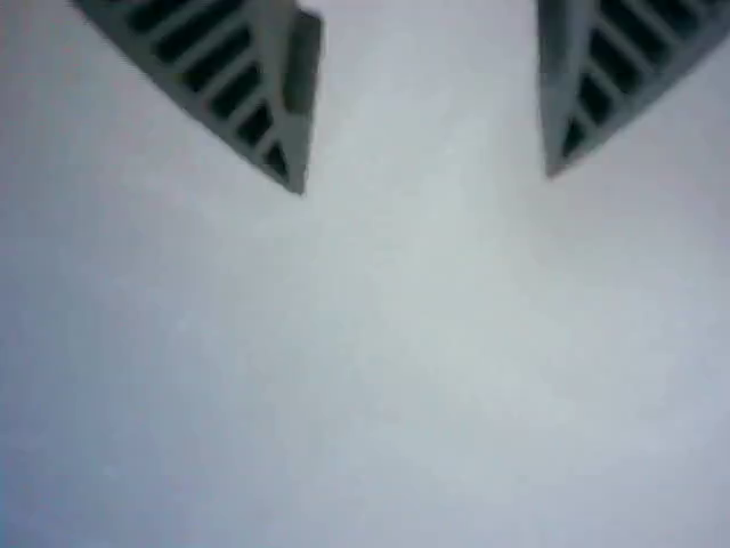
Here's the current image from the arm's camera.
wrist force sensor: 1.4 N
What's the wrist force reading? The wrist force sensor reads 1.4 N.
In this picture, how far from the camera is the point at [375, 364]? 165 mm
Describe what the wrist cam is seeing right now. Two dark grey, ribbed gripper fingers come in from the top of the frame, pointing down with a gap between them. Behind them is a plain, pale surface that fills the rest of the view. No separate object stands out on it.
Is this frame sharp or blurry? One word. Blurry
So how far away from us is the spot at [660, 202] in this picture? 205 mm
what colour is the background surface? Pale greyish white
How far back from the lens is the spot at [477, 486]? 164 mm
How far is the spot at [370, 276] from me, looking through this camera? 171 mm
